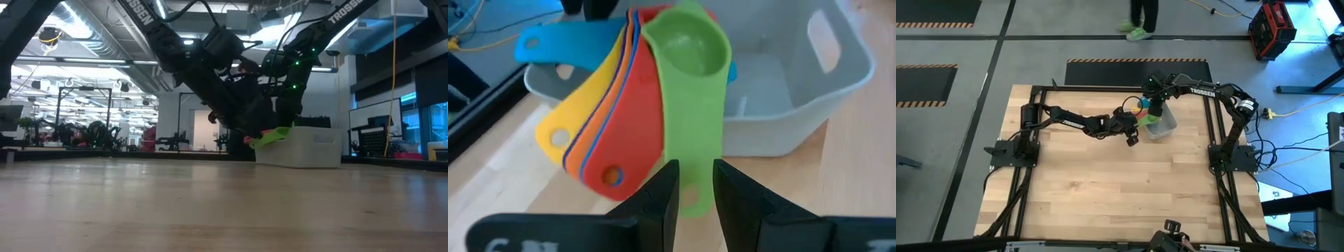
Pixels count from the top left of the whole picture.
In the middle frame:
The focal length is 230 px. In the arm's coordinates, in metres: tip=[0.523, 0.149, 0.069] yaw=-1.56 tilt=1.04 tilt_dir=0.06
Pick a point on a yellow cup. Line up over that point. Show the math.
Yellow cup: pixel (571, 120)
Spot straight below the gripper: (695, 174)
Offset right in the picture ≈ -0.069 m
Offset up in the picture ≈ 0.030 m
Picture right, in the arm's axes = (cos(yaw), sin(yaw)) = (cos(-1.56), sin(-1.56)) = (0.011, -1.000)
Picture up, in the arm's axes = (-sin(yaw), cos(yaw)) = (1.000, 0.011)
Move = offset right × picture right + offset up × picture up = -0.069 × (0.011, -1.000) + 0.030 × (1.000, 0.011) = (0.029, 0.069) m
Target = tip + move = (0.523, 0.149) + (0.029, 0.069) = (0.552, 0.218) m
Length of the move = √(0.029² + 0.069²) = 0.075 m
Lined up before moving (within 0.02 m)? 0.075 ≥ 0.02, so no
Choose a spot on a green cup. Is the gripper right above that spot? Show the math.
Green cup: pixel (686, 83)
Spot straight below the gripper: (695, 174)
Offset right in the picture ≈ -0.003 m
Offset up in the picture ≈ 0.043 m
Picture right, in the arm's axes = (cos(yaw), sin(yaw)) = (cos(-1.56), sin(-1.56)) = (0.011, -1.000)
Picture up, in the arm's axes = (-sin(yaw), cos(yaw)) = (1.000, 0.011)
Move = offset right × picture right + offset up × picture up = -0.003 × (0.011, -1.000) + 0.043 × (1.000, 0.011) = (0.043, 0.003) m
Target = tip + move = (0.523, 0.149) + (0.043, 0.003) = (0.566, 0.152) m
Length of the move = √(0.043² + 0.003²) = 0.043 m
Lined up (within 0.02 m)? 0.043 ≥ 0.02, so no
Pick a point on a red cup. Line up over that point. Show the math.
Red cup: pixel (634, 126)
Spot straight below the gripper: (695, 174)
Offset right in the picture ≈ -0.031 m
Offset up in the picture ≈ 0.021 m
Picture right, in the arm's axes = (cos(yaw), sin(yaw)) = (cos(-1.56), sin(-1.56)) = (0.011, -1.000)
Picture up, in the arm's axes = (-sin(yaw), cos(yaw)) = (1.000, 0.011)
Move = offset right × picture right + offset up × picture up = -0.031 × (0.011, -1.000) + 0.021 × (1.000, 0.011) = (0.021, 0.031) m
Target = tip + move = (0.523, 0.149) + (0.021, 0.031) = (0.544, 0.180) m
Length of the move = √(0.021² + 0.031²) = 0.037 m
Lined up before moving (within 0.02 m)? 0.037 ≥ 0.02, so no
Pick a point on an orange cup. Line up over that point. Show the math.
Orange cup: pixel (591, 136)
Spot straight below the gripper: (695, 174)
Offset right in the picture ≈ -0.053 m
Offset up in the picture ≈ 0.016 m
Picture right, in the arm's axes = (cos(yaw), sin(yaw)) = (cos(-1.56), sin(-1.56)) = (0.011, -1.000)
Picture up, in the arm's axes = (-sin(yaw), cos(yaw)) = (1.000, 0.011)
Move = offset right × picture right + offset up × picture up = -0.053 × (0.011, -1.000) + 0.016 × (1.000, 0.011) = (0.015, 0.053) m
Target = tip + move = (0.523, 0.149) + (0.015, 0.053) = (0.538, 0.202) m
Length of the move = √(0.015² + 0.053²) = 0.055 m
Lined up before moving (within 0.02 m)? 0.055 ≥ 0.02, so no
